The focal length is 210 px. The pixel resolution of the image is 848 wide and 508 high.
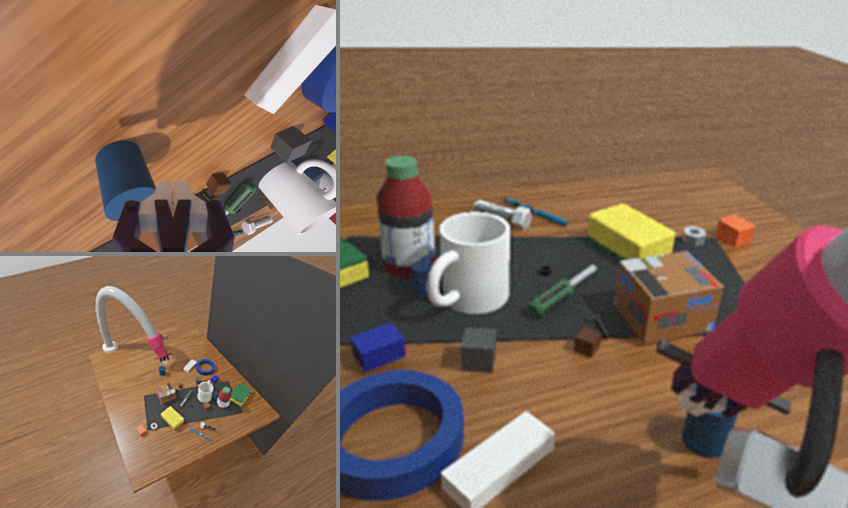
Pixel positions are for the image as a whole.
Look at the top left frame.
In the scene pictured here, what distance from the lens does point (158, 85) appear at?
144mm

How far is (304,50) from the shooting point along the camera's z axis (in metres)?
0.15

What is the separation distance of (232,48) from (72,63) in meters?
0.11

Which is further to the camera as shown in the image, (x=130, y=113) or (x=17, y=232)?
(x=17, y=232)

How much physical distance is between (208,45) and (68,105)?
10.0cm

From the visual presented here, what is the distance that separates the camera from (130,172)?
13.9 cm

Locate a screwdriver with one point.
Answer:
[240,197]

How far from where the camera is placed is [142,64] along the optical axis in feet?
0.43

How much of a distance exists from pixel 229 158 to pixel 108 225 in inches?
6.36

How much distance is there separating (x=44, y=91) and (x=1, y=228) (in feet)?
0.45

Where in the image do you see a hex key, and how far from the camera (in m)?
(207, 197), 0.275 m

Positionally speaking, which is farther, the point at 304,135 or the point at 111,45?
the point at 304,135

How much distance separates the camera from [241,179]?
11.48 inches

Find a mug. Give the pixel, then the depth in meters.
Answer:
[300, 194], 0.279 meters

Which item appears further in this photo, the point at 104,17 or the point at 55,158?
the point at 55,158

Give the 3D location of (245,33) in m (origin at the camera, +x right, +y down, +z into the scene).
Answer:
(0.054, -0.065, 0.145)

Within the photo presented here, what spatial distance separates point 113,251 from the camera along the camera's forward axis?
27.9cm

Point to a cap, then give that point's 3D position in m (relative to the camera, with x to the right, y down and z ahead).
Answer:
[312, 172], at (0.229, 0.073, 0.325)

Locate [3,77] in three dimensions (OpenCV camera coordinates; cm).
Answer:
(-8.4, -2.5, 10.5)

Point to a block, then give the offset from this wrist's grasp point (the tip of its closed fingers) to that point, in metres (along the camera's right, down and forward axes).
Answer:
[295, 59], offset (0.095, -0.088, 0.034)

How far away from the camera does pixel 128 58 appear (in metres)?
0.12

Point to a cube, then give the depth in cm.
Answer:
(290, 143), 23.9 cm

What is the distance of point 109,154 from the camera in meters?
0.15
